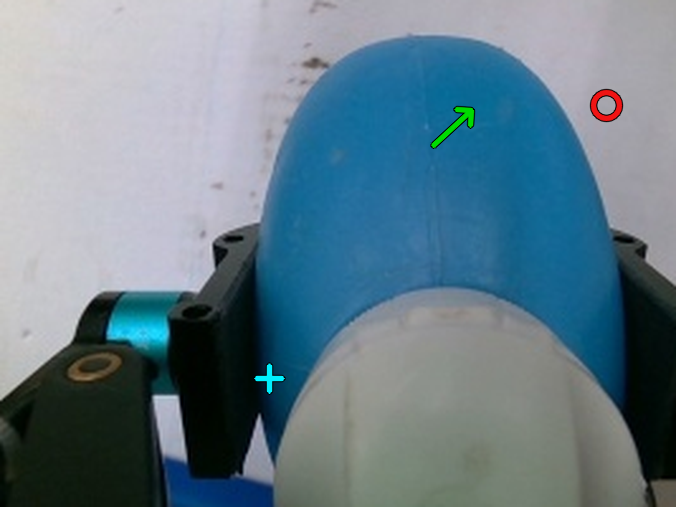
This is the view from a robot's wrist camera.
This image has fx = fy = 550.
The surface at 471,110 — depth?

~3.5 inches

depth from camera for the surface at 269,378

~3.4 inches

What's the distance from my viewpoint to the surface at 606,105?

~11.5 inches

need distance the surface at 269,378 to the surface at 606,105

~11.0 inches

